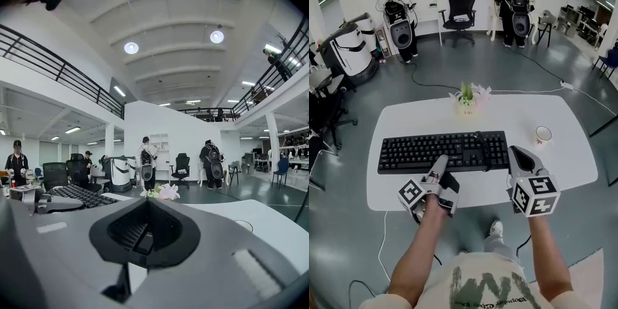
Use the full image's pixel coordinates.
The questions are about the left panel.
sensor-to-pixel (184, 194) distance:
2.2 m
pixel (199, 101) minus pixel (152, 78) depth:
1.2 m
closer to camera (pixel (149, 91) vs pixel (128, 132)):
pixel (128, 132)
